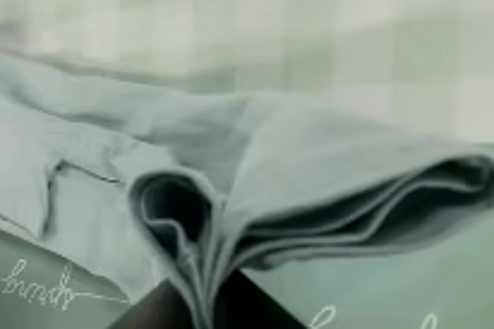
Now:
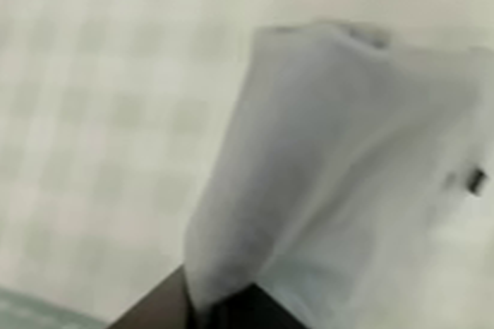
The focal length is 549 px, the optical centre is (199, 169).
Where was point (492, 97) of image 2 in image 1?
out of view
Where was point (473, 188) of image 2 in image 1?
out of view
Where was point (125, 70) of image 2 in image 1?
out of view
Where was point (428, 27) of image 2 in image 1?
out of view
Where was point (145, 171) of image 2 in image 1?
out of view
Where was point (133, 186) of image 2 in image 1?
[40, 8]
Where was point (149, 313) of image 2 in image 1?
on the gripper
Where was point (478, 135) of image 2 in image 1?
out of view
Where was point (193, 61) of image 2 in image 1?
out of view
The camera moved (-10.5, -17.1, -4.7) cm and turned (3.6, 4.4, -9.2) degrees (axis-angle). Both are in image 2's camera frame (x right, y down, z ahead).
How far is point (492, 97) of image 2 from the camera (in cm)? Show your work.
In image 1: out of view, so can't triangulate
Depth by eye ≈ 44.4 cm
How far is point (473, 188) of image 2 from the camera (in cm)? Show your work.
In image 1: out of view, so can't triangulate
Depth by eye ≈ 44.2 cm
